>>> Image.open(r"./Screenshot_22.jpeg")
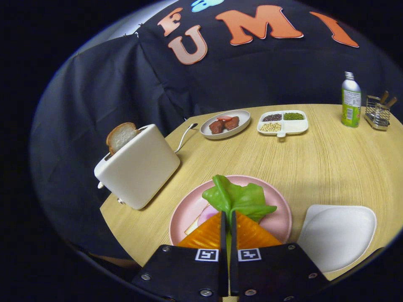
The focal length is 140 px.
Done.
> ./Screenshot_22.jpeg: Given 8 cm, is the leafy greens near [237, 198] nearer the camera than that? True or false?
False.
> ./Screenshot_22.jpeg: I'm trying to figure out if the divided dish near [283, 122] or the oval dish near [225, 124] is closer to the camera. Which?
The divided dish.
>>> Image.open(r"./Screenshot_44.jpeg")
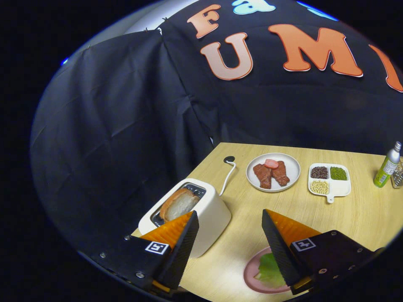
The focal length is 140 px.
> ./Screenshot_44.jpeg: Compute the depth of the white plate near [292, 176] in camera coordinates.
38.9 cm.
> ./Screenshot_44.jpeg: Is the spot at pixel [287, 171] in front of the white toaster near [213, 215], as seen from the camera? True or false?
False.
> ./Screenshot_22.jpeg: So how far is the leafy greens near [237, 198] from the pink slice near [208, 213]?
6.5 cm.
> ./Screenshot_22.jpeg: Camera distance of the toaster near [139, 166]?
31.4 cm.
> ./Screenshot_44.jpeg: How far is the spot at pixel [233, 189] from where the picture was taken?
46.7 cm.
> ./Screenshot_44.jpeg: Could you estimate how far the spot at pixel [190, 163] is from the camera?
108.0 cm.
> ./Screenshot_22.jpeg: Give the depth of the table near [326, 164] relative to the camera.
18.7 cm.
